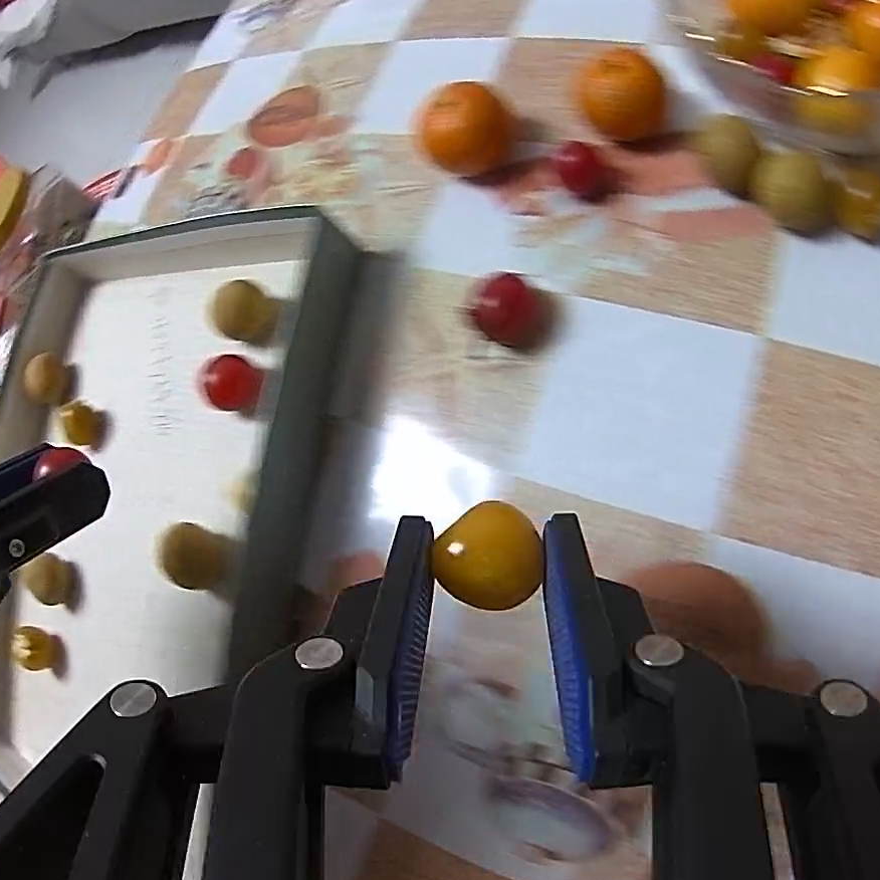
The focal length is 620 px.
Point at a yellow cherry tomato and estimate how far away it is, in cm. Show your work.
Position in the image: (487, 557)
Edges: (457, 520), (526, 600)
Span in pixels = √((526 - 457)² + (600 - 520)²) = 106 px
True span ≈ 2.0 cm
Depth = focal length · true span / span in pixels = 620 · 2.0 / 106 = 11.7 cm
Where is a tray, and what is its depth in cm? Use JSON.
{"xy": [289, 339], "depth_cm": 20.0}
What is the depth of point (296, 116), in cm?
29.5
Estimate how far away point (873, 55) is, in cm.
17.1
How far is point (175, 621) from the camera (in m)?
0.215
